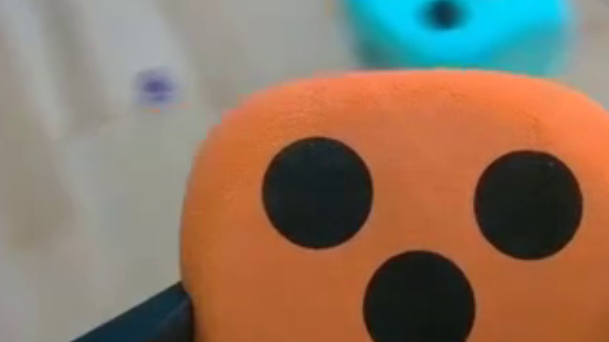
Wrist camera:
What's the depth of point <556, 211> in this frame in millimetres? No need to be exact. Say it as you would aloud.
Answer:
ninety-one millimetres
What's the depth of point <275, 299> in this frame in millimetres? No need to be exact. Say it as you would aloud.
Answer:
ninety-four millimetres
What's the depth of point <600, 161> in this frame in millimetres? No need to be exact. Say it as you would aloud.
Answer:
ninety-two millimetres
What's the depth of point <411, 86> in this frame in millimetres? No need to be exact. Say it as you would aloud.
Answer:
ninety-nine millimetres
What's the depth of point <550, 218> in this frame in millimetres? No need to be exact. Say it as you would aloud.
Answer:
ninety-one millimetres
